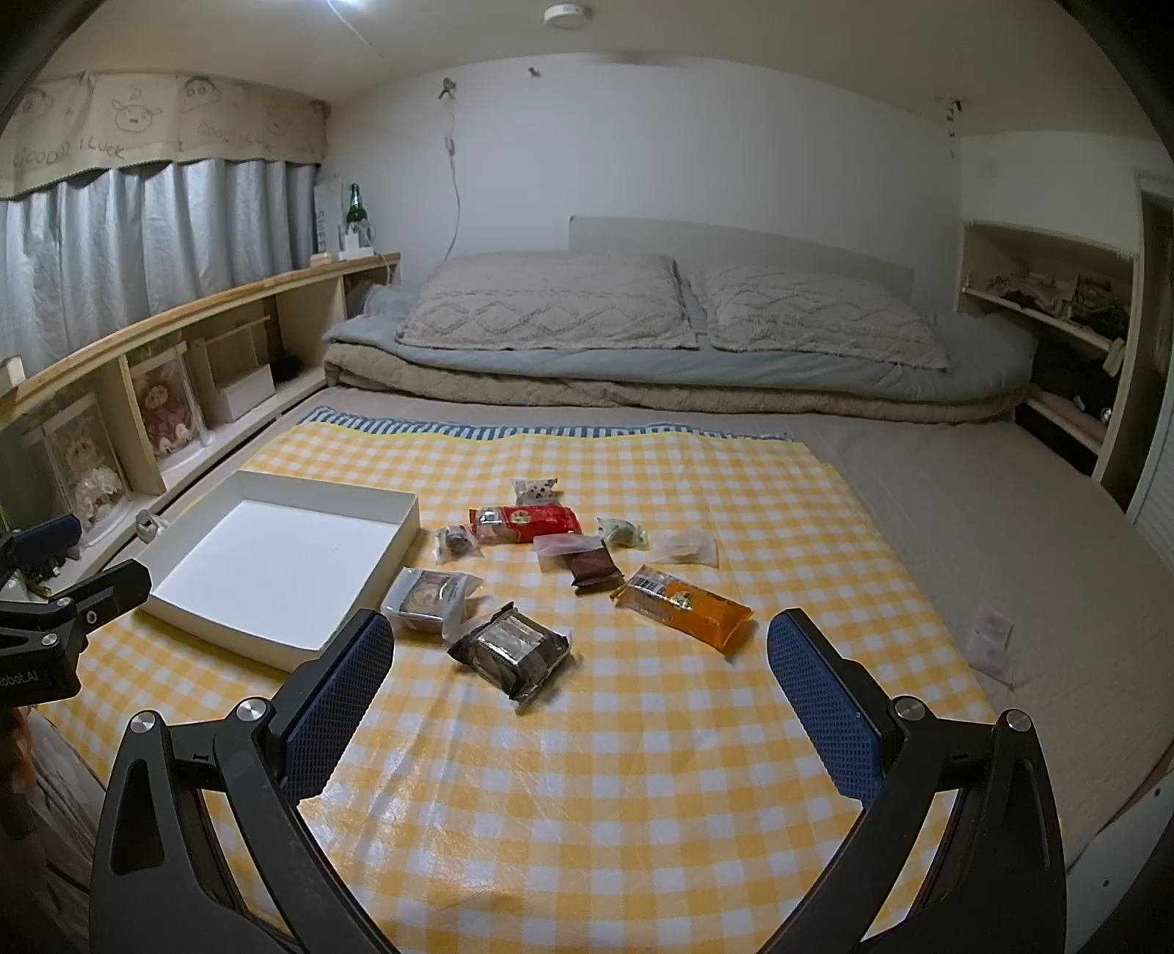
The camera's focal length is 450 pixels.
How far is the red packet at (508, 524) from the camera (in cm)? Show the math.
Physical size ≈ 12.6 cm
Endpoints: (471, 526), (577, 521)
Size in the image = √((577 − 471)² + (526 − 521)²) = 106 px
Distance from the camera = focal length × physical size ÷ size in the image = 450 × 12.6 ÷ 106 = 53.5 cm
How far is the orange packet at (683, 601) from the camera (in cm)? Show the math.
Physical size ≈ 4.5 cm
Endpoints: (672, 627), (691, 583)
Size in the image = √((691 − 672)² + (627 − 583)²) = 48 px
Distance from the camera = focal length × physical size ÷ size in the image = 450 × 4.5 ÷ 48 = 42.2 cm
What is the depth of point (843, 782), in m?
0.062
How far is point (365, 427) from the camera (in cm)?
77.1
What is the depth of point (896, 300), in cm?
100.2
